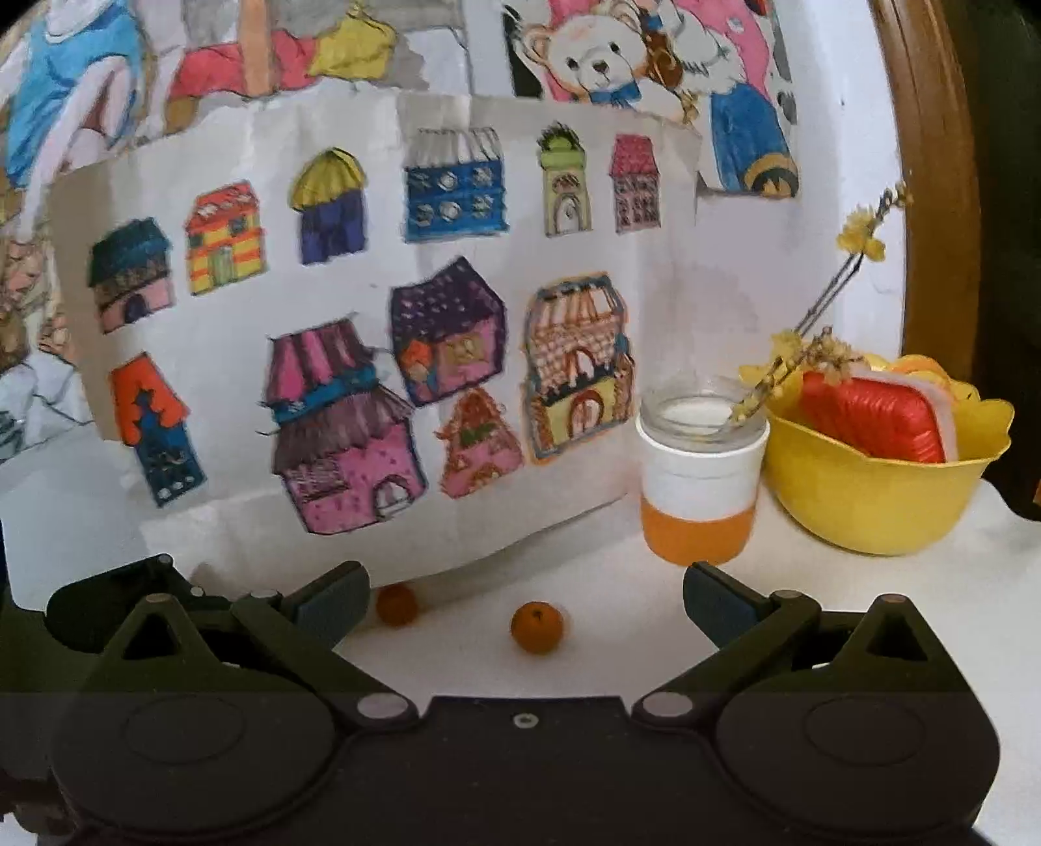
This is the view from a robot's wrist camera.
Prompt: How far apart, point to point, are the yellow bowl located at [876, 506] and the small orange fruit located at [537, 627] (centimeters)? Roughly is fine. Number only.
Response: 21

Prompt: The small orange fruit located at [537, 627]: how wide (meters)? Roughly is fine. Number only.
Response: 0.03

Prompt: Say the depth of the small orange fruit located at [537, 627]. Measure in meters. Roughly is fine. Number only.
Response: 0.25

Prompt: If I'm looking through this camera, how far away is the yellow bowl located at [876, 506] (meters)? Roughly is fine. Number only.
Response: 0.23

